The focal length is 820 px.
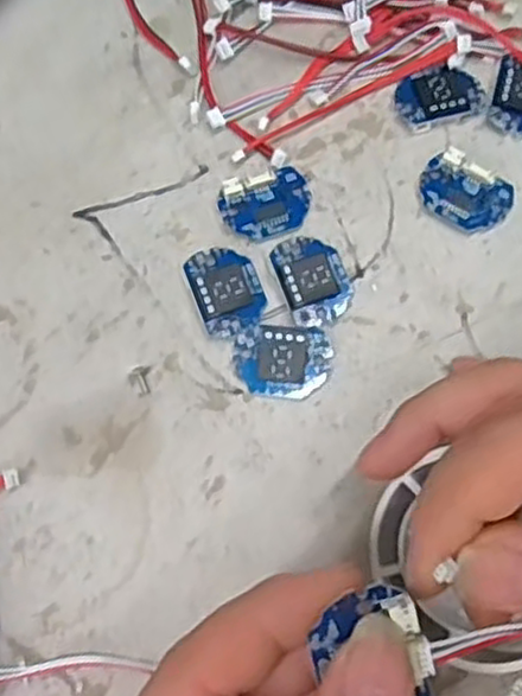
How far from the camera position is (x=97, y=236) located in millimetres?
266

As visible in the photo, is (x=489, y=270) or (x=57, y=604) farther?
(x=489, y=270)

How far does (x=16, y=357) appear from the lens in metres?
0.254

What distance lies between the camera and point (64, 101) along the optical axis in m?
0.280

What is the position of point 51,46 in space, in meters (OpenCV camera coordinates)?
(-0.075, -0.108, 0.287)

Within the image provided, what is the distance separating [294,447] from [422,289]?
2.53 inches

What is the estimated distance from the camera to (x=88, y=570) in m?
0.236

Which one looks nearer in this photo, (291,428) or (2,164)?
(291,428)

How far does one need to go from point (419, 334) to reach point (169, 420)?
0.265 ft

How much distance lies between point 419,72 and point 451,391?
125mm

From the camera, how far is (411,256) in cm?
26.2

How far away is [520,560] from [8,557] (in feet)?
0.477

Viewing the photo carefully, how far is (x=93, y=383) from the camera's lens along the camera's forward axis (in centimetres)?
25.2

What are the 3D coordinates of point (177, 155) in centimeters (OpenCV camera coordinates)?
(-2.8, -6.5, 27.3)

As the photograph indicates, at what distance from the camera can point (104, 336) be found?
10.06 inches

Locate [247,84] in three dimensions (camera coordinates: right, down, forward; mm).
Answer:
(-5, -91, 280)

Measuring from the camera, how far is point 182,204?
26.8 centimetres

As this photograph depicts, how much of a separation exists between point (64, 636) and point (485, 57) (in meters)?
0.228

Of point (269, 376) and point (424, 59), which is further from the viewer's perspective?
point (424, 59)

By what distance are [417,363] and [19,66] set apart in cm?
17.2

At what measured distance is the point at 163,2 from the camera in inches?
11.39
